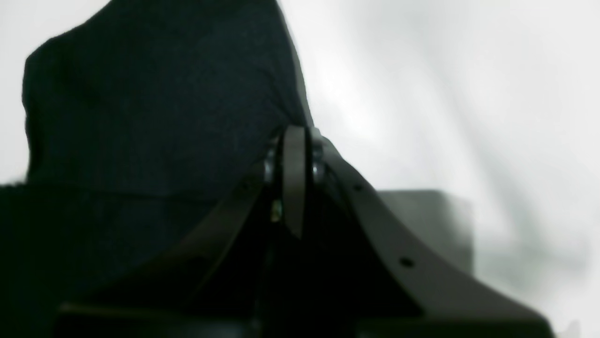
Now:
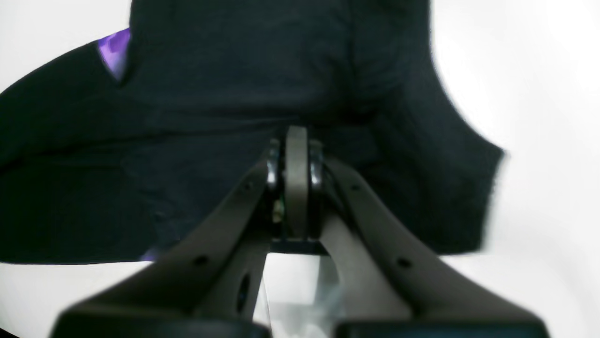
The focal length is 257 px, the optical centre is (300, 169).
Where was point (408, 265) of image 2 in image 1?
on the gripper
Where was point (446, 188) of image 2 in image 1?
out of view
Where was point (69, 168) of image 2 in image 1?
out of view
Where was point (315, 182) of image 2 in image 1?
moved
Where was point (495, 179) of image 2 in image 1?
out of view
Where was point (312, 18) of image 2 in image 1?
out of view
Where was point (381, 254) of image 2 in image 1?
on the gripper
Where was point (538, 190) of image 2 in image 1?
out of view
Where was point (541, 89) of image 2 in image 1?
out of view
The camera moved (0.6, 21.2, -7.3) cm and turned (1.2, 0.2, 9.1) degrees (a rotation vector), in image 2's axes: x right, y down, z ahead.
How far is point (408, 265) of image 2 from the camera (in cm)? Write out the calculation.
Same point in image 1: it moves with the camera, so can't triangulate
Depth by eye ≈ 5.7 cm
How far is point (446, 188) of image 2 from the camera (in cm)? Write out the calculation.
Same point in image 1: out of view, so can't triangulate
Depth by eye ≈ 15.5 cm
